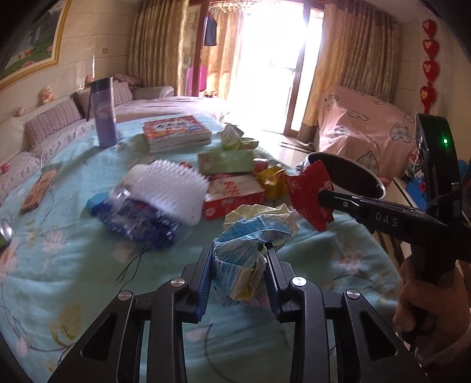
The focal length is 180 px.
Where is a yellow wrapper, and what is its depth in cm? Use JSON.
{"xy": [272, 180], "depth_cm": 25.8}
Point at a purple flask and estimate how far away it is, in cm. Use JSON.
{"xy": [104, 115], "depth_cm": 33.2}
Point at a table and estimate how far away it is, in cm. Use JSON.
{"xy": [88, 265], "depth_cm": 14.7}
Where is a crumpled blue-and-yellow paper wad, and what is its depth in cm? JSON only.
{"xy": [250, 244], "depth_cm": 9.9}
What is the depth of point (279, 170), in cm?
27.4
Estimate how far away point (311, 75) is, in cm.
165.9
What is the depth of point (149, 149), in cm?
36.8
